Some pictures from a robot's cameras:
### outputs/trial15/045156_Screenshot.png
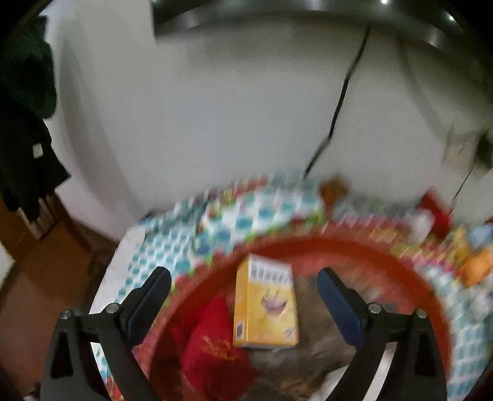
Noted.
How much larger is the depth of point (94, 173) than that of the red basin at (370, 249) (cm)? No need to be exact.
Approximately 43 centimetres.
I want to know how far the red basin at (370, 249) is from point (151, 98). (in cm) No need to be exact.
Approximately 50 centimetres.
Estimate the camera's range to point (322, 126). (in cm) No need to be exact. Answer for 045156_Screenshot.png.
Approximately 28 centimetres.
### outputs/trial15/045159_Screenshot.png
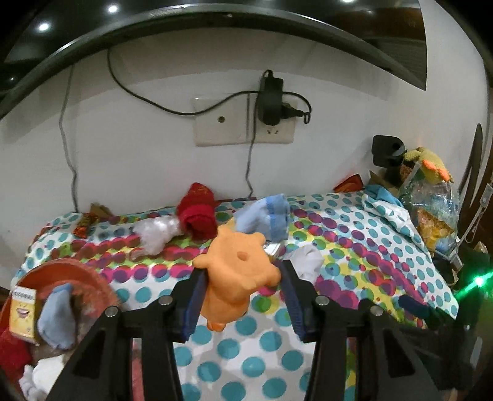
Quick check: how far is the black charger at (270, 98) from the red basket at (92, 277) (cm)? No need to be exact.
Approximately 34 centimetres.
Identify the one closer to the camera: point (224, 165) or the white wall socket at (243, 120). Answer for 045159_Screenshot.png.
The white wall socket at (243, 120).
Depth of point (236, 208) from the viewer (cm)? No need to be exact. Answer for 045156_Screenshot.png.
Approximately 29 centimetres.
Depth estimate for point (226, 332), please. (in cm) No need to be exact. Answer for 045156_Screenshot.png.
Approximately 14 centimetres.
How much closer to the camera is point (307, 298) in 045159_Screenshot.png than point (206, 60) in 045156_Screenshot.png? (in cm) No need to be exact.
18 centimetres.
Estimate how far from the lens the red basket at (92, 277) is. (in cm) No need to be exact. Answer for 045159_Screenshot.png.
Approximately 18 centimetres.
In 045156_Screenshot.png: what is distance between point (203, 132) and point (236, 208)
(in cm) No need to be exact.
Approximately 19 centimetres.
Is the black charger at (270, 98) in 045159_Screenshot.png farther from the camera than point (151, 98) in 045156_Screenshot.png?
No.
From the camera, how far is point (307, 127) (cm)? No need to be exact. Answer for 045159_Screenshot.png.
Approximately 31 centimetres.
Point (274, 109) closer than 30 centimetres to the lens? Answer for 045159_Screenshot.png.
Yes.
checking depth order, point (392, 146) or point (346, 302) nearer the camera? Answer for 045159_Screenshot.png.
Point (346, 302).
